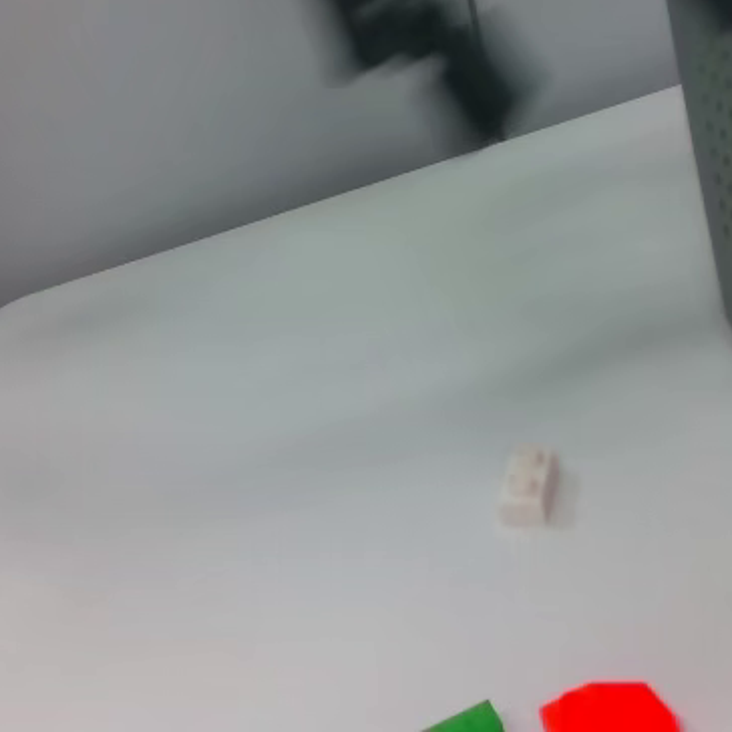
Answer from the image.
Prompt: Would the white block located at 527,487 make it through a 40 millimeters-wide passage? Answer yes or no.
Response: yes

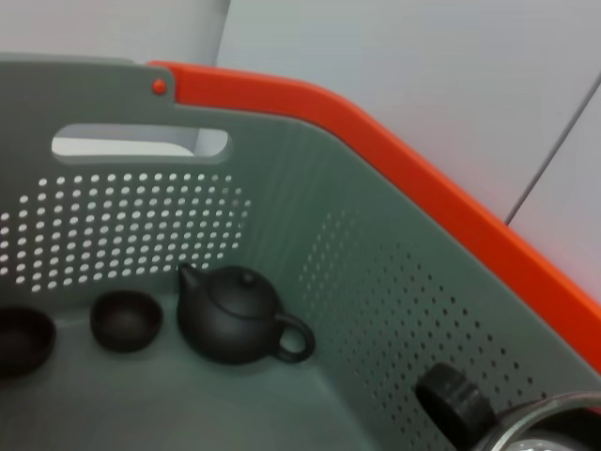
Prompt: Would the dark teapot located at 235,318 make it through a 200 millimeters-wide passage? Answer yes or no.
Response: yes

